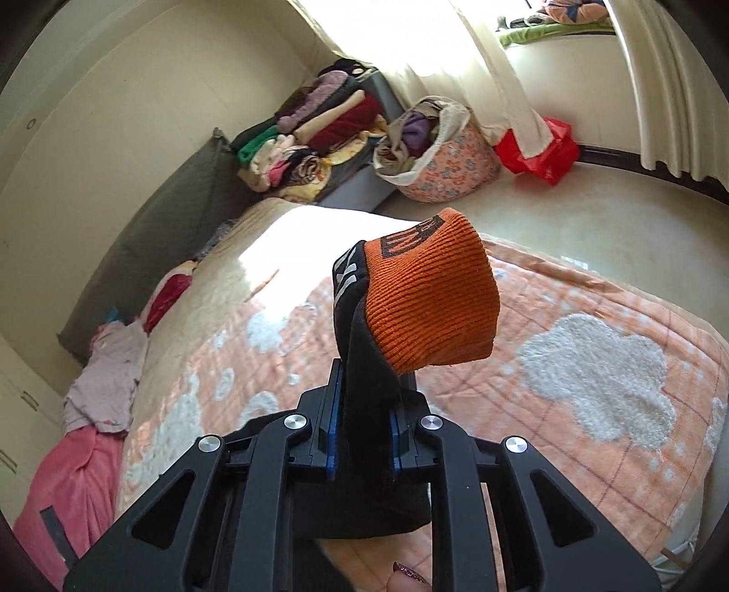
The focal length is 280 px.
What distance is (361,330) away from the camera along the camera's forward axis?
8.7 centimetres

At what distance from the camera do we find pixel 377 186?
147.8 cm

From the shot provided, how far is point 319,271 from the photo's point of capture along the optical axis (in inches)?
19.38

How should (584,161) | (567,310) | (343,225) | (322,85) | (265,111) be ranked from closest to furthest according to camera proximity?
(567,310)
(343,225)
(584,161)
(322,85)
(265,111)

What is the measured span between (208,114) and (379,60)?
1.344 m

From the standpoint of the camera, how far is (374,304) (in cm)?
8.9

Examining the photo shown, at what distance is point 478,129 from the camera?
42.43 inches

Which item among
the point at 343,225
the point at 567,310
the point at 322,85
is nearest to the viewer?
the point at 567,310

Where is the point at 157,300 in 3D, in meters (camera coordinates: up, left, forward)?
(-0.008, 1.193, 1.309)

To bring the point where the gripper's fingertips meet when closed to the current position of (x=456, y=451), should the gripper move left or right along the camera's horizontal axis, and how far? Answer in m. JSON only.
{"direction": "right", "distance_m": 0.023}

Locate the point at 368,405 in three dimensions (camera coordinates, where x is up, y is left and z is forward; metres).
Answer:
(-0.035, -0.002, 0.089)

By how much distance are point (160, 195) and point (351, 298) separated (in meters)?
2.160

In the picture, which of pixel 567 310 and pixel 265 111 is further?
pixel 265 111

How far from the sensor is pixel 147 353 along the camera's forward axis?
1023 millimetres

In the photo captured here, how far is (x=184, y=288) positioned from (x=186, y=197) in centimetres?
76.2

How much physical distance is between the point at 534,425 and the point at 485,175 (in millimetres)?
1301

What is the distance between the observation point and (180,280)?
4.181ft

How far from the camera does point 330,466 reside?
0.062 metres

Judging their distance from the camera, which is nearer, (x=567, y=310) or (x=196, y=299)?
(x=567, y=310)

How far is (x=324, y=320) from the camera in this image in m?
0.384

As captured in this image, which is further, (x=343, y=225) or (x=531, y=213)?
(x=531, y=213)

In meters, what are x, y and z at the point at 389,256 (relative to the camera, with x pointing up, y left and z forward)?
(0.016, -0.010, 0.102)

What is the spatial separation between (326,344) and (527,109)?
3.930 feet

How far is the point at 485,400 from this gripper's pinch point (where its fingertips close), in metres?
0.121

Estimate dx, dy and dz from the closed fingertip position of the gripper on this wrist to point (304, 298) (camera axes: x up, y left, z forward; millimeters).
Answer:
(37, 98, 329)

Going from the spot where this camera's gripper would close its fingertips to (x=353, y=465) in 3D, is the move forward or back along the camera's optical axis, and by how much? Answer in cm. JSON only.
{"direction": "back", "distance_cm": 3.2}

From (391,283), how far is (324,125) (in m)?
1.575
